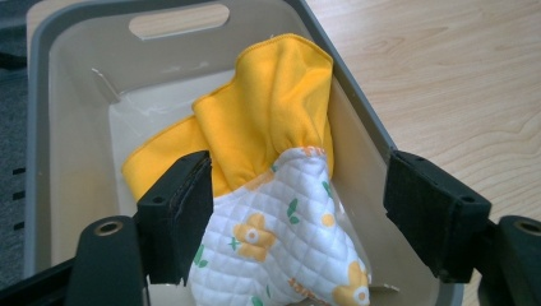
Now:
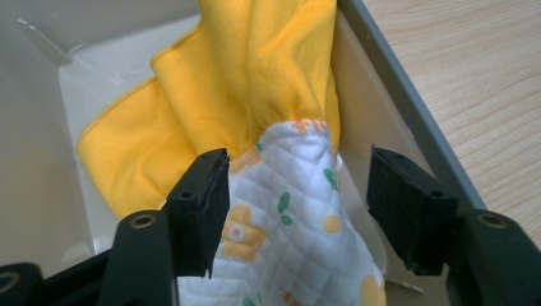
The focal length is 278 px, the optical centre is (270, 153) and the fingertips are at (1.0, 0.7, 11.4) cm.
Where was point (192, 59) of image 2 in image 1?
[224, 103]
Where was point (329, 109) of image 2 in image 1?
[326, 144]
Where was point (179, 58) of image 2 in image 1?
[214, 102]
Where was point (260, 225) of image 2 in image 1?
[272, 229]
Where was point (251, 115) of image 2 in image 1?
[271, 143]
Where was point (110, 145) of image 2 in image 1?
[151, 166]
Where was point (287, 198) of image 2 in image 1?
[295, 203]
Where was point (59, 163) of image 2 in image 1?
[103, 180]
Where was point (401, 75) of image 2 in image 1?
[376, 121]
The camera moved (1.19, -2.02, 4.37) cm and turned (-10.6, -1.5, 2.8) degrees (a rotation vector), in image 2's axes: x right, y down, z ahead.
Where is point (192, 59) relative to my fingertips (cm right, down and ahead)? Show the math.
Same point in image 1: (224, 103)
Lens distortion: small
Corrected for the turn = (224, 103) rotated by (10.6, 1.5, -2.8) degrees = (225, 50)
Parallax in x = 225 - 192 = 33 px
Pixels from centre = 225 - 270 = -45 px
Depth = (focal length · move right - pixels from centre · move ahead) / parallax = (278 · 1.19 - (-45) · 4.37) / 33 = (330.82 - (-196.65)) / 33 = 527.47 / 33 = 16.0 cm
Right of the camera = (x - centre x) · depth / focal length = (192 - 270) · 16.0 / 278 = -4.5 cm
Down from the camera = (y - centre y) · depth / focal length = (59 - 153) · 16.0 / 278 = -5.4 cm
From the fingertips = (right, down, depth) - fingertips = (-4.5, -5.4, 16.0) - (1.0, 0.7, 11.4) = (-5.5, -6.1, 4.6) cm
Is that point where the fingertips would close? no
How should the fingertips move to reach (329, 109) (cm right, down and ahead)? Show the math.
Same point in image 1: (326, 144)
Lens distortion: small, but the point shifts too little to triangulate reliably
Depth ≈ 15.4 cm
Right of the camera = (x - centre x) · depth / focal length = (329 - 270) · 15.4 / 278 = 3.3 cm
Down from the camera = (y - centre y) · depth / focal length = (109 - 153) · 15.4 / 278 = -2.4 cm
From the fingertips = (right, down, depth) - fingertips = (3.3, -2.4, 15.4) - (1.0, 0.7, 11.4) = (2.3, -3.1, 4.0) cm
Is that point where the fingertips would close? no
